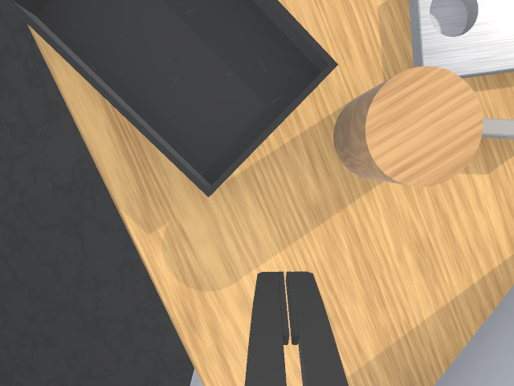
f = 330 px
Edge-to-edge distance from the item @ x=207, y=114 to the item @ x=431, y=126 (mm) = 18
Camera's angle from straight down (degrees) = 6
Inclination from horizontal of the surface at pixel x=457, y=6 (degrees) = 0
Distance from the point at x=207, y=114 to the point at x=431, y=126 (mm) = 107
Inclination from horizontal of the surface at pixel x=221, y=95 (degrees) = 0
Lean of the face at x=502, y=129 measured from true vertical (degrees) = 90
